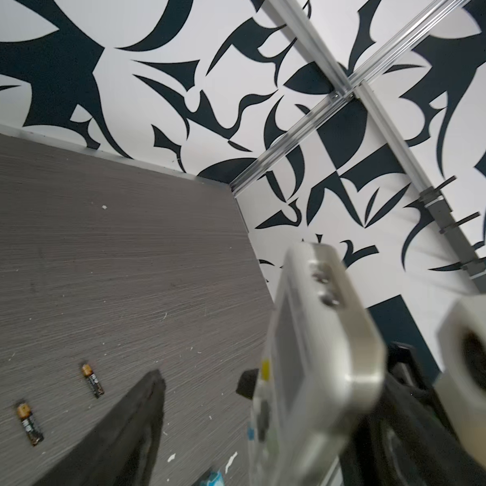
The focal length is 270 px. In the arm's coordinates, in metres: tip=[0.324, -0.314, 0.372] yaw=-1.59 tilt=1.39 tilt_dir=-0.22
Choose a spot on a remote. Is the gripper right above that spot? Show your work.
Remote: pixel (323, 358)
Spot straight below the gripper: (261, 389)
Gap right in the picture ≈ -0.018 m, after correcting for the viewing angle (in raw pixels, the point is right of the landing spot)
Gap up in the picture ≈ -0.007 m, after correcting for the viewing angle (in raw pixels, the point is above the landing spot)
Picture right, in the arm's axes = (cos(yaw), sin(yaw)) = (cos(-1.59), sin(-1.59)) = (-0.019, -1.000)
Picture up, in the arm's axes = (-sin(yaw), cos(yaw)) = (1.000, -0.019)
Move = gap right × picture right + gap up × picture up = -0.018 × (-0.019, -1.000) + (-0.007) × (1.000, -0.019) = (-0.007, 0.018) m
Target = tip + move = (0.324, -0.314) + (-0.007, 0.018) = (0.317, -0.296) m
Length of the move = √((-0.007)² + 0.018²) = 0.019 m
Lined up (within 0.02 m)? 0.019 < 0.02, so yes
